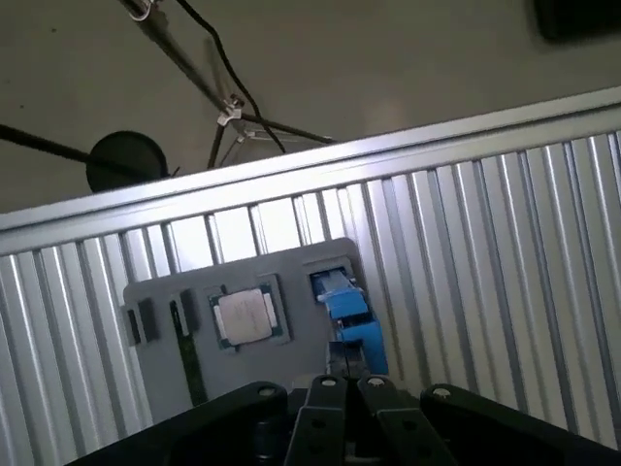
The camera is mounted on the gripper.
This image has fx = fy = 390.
I need the depth offset of the surface at column 523, row 94 relative to the surface at column 331, row 418, please.
Options: 66.5 cm | 42.7 cm | 103.6 cm | 161.4 cm
Answer: 103.6 cm
Is it the case that the surface at column 88, row 30 lies farther from the camera than the surface at column 538, row 399?
Options: No | Yes
Answer: Yes
Depth to the surface at column 163, row 134, please.
Options: 216.1 cm | 113.6 cm | 411.3 cm
Answer: 113.6 cm
Estimate depth: the surface at column 521, row 218.
Options: 16.3 cm | 33.6 cm | 7.9 cm
Answer: 33.6 cm
Tell me the distance from the viewpoint to the surface at column 322, row 125.
Options: 231.5 cm | 113.1 cm | 474.2 cm
Answer: 113.1 cm
If you stretched a string from the surface at column 163, row 134 straight to the surface at column 322, row 125, how long would it be?
Options: 24.2 cm | 47.3 cm
Answer: 47.3 cm
